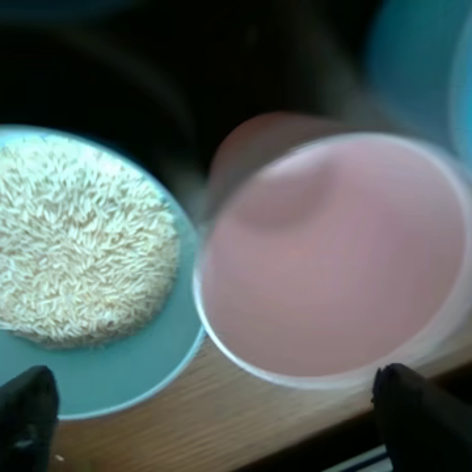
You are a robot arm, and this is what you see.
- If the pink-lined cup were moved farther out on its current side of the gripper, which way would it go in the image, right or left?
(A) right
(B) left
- A
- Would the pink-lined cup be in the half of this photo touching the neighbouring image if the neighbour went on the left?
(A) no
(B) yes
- A
